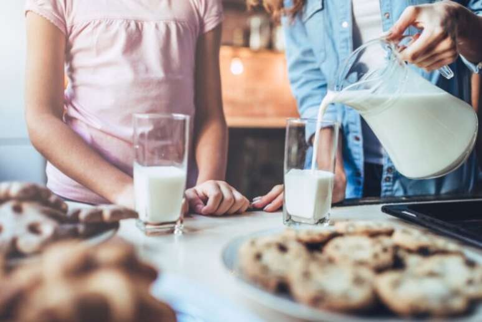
(1) Could you tell me the width of the glass of milk at pixel (x=160, y=170)?
Solution: 2.4 inches.
(2) Measure the milk pitcher at pixel (x=406, y=111) for me, longest side.
Solution: 8.2 inches.
(3) Please report the distance between the lens and the glass of milk at pixel (x=160, y=170).
Solution: 34.3 inches.
(4) From the camera's point of view, is the chocolate chip cookie at pixel (x=420, y=295) or the pitcher handle farther away?
Solution: The pitcher handle.
